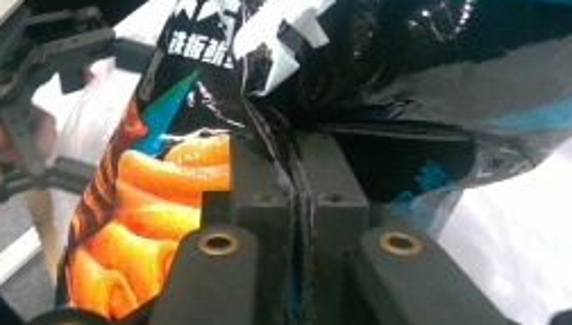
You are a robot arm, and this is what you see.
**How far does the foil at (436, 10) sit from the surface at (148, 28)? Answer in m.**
0.445

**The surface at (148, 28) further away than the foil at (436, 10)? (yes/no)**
Yes

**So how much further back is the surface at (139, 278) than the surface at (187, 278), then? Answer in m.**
0.039

